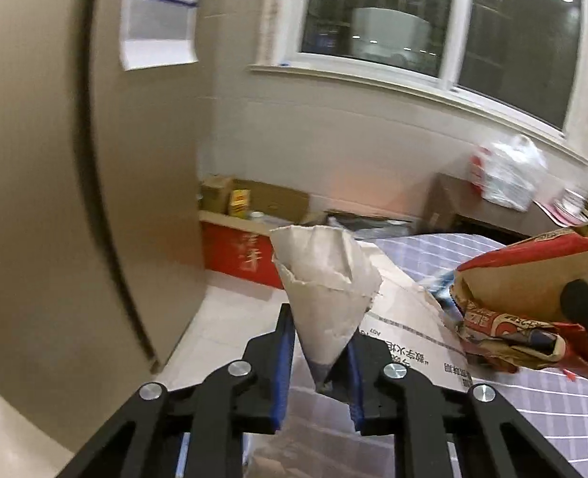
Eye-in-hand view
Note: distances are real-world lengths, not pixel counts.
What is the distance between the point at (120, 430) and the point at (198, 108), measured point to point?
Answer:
roughly 140.9 cm
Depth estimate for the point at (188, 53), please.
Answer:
Estimated at 66.6 cm.
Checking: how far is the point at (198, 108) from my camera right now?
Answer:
I'd say 123.0 cm.
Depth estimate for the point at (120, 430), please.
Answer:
Estimated at 5.1 cm.
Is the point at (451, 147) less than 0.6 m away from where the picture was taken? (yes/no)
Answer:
no
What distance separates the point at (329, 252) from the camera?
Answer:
It's 11.0 cm away.
